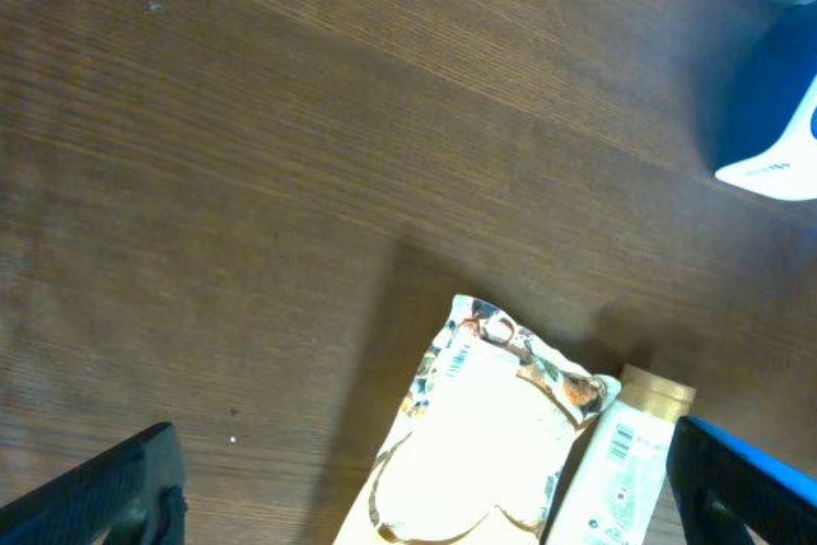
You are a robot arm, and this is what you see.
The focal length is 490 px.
Operator: To close the horizontal gap between the bottle at pixel [607, 504] and the gripper by moving only the bottle at pixel [607, 504], should it be shifted right or left?
Robot: Left.
Operator: With pixel rows counted downward from the top edge, which has the smaller row number, the packet at pixel [504, 401] or the bottle at pixel [607, 504]?
Robot: The packet.
